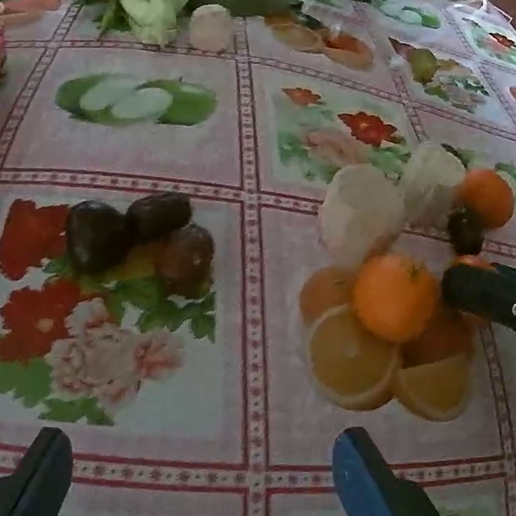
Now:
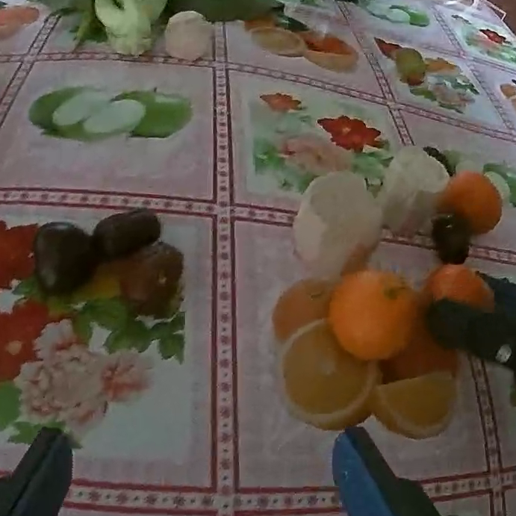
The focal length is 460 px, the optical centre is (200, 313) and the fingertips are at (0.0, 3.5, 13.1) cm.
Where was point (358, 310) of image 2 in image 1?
[381, 295]
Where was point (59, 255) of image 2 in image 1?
[92, 234]
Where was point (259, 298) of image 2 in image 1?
[286, 282]
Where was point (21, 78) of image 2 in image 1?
[45, 64]
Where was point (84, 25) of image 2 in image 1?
[108, 15]
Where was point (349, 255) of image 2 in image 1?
[371, 245]
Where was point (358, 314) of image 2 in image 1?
[381, 298]
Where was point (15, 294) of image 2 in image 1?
[46, 272]
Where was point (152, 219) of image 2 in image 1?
[183, 203]
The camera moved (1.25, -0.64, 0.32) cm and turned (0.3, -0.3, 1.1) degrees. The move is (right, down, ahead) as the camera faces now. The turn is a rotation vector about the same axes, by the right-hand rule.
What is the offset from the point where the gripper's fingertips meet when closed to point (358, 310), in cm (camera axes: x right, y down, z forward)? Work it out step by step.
Same point in image 1: (381, 295)
Lens distortion: too large to triangulate
Estimated depth ~ 16.2 cm
Right of the camera ~ 5.8 cm
Down from the camera ~ -0.1 cm
Offset = (right, down, depth) - fingertips = (5.8, -0.1, 16.2) - (0.0, 3.5, 13.1) = (5.8, -3.6, 3.1) cm
Between the fingers? no
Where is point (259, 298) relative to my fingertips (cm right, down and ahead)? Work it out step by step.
Same point in image 1: (286, 282)
Lens distortion: small
Without the rotation = (286, 282) rotated by (-0.3, 0.3, -1.1) degrees = (288, 283)
Disparity in x = 288 - 259 = 29 px
Pixels from centre = 288 - 200 = 88 px
Depth = (focal length * move right - pixels from centre * move ahead) / disparity = (460 * 1.25 - 88 * 0.32) / 29 = (575 - 28.16) / 29 = 546.84 / 29 = 18.9 cm
Right of the camera = (x - centre x) * depth / focal length = (259 - 200) * 18.9 / 460 = 2.4 cm
Down from the camera = (y - centre y) * depth / focal length = (298 - 313) * 18.9 / 460 = -0.6 cm
Offset = (right, down, depth) - fingertips = (2.4, -0.6, 18.9) - (0.0, 3.5, 13.1) = (2.4, -4.1, 5.8) cm
Between the fingers? no
